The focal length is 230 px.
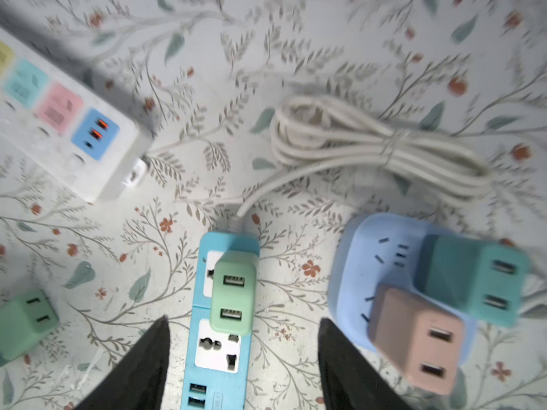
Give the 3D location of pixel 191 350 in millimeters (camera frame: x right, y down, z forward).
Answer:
(-64, 106, 174)

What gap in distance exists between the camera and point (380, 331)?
0.540 feet

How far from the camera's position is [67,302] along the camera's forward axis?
199 mm

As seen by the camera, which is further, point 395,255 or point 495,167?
point 495,167

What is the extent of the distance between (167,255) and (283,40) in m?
0.223

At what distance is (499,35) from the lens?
0.232m

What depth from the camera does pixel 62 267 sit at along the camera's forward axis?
0.200 metres

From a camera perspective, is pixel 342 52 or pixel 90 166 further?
pixel 342 52

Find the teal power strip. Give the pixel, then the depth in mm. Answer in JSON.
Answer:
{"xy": [217, 354], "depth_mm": 175}

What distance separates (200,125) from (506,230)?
0.924 feet

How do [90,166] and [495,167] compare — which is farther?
[495,167]

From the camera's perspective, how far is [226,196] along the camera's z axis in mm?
212

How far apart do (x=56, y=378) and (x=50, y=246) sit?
0.116m

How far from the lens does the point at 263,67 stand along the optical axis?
0.221 m

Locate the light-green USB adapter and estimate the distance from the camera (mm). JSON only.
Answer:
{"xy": [234, 296], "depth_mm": 134}

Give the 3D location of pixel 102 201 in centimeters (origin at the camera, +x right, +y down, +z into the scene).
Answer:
(-16.8, -0.3, 20.6)

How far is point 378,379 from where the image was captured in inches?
2.79

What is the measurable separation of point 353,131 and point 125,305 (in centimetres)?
25.6

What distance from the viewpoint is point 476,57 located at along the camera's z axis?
230 millimetres

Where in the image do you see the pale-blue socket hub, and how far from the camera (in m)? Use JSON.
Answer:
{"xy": [361, 270], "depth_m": 0.185}
